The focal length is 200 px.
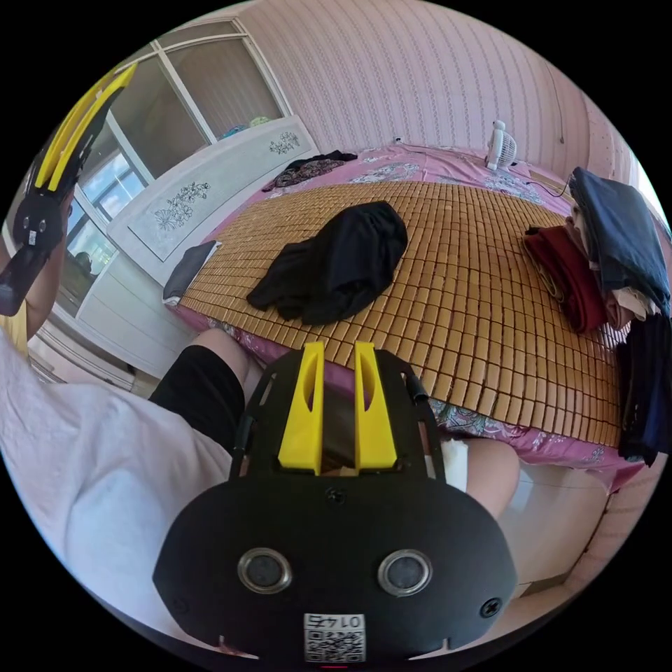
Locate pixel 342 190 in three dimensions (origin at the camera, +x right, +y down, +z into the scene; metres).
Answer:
(0.047, -1.010, 1.098)

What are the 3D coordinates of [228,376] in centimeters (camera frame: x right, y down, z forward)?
(-36.9, 12.1, 61.4)

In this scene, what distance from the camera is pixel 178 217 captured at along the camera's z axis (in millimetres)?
1221

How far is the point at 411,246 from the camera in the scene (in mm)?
631

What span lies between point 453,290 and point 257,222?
137.1cm

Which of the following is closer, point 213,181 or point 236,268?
point 236,268

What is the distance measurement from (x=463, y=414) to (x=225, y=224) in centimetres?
218.8

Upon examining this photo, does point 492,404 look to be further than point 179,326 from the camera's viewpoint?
No

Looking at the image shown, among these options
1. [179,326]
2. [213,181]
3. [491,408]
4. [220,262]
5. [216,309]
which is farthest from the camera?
[179,326]

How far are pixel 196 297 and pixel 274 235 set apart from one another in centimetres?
57.3

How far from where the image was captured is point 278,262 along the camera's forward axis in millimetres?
750

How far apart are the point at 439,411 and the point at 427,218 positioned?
30.12 inches

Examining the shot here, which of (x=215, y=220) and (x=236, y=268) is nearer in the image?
(x=236, y=268)

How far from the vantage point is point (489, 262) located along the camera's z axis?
1.651 ft

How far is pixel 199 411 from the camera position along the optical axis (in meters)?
0.441

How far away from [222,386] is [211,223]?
6.051 feet

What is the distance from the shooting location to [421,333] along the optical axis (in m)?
0.465

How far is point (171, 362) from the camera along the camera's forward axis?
5.729 ft

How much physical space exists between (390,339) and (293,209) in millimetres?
1154

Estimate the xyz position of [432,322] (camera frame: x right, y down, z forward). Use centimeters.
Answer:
(25.1, -4.8, 46.9)

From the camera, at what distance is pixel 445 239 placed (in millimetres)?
606

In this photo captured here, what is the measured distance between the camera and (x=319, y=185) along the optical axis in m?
1.287

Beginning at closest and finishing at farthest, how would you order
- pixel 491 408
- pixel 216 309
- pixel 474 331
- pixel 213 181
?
pixel 491 408, pixel 474 331, pixel 216 309, pixel 213 181
